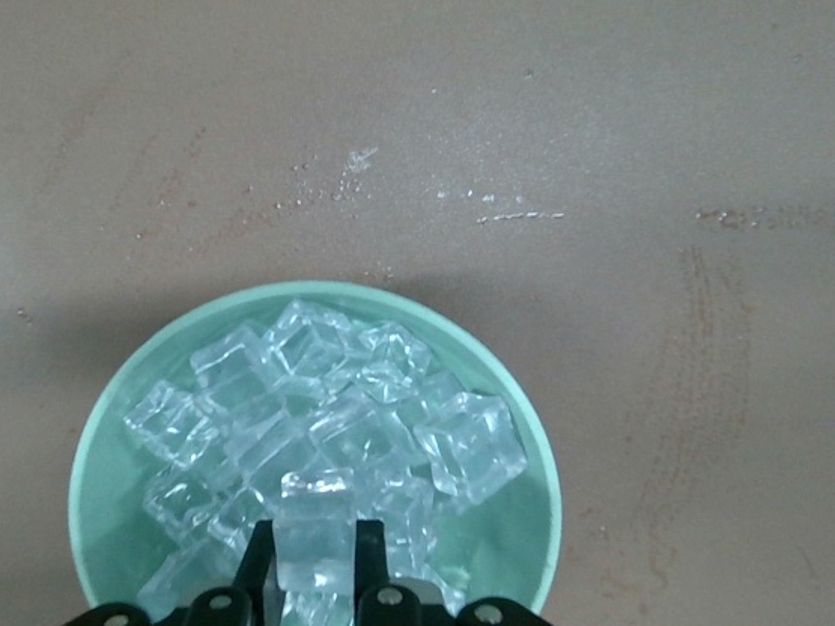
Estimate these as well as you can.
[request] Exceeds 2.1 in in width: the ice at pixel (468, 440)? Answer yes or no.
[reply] No.
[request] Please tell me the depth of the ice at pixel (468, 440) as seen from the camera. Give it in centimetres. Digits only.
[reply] 16.4
